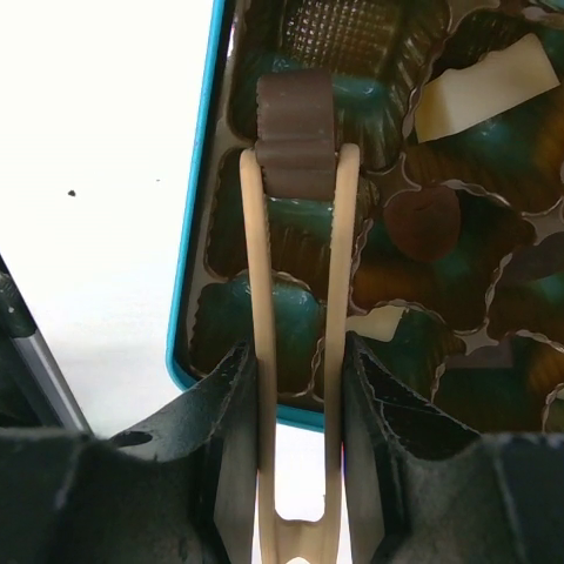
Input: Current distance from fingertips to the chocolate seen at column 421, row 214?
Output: 0.054 metres.
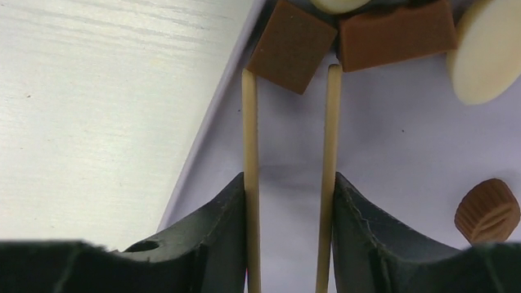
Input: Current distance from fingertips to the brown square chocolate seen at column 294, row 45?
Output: 0.059 metres.
